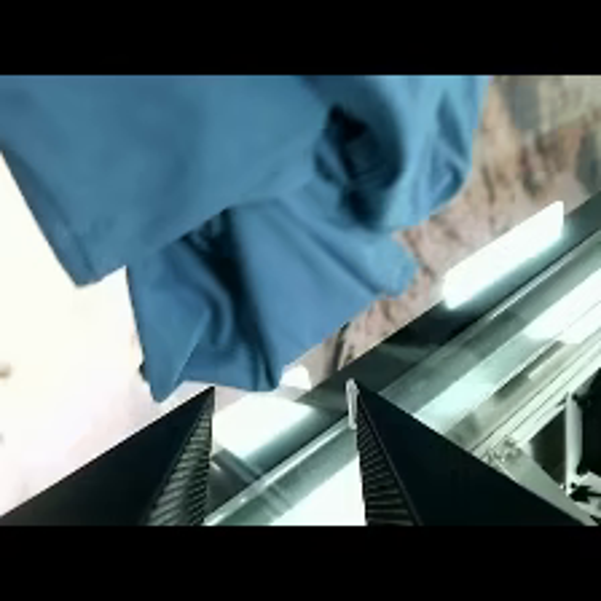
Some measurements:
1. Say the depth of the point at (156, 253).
34.9 cm
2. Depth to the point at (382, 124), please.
37.2 cm
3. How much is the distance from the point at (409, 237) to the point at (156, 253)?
20.6 cm
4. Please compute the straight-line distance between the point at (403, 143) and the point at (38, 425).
25.6 cm
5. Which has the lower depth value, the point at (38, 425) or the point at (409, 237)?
the point at (38, 425)
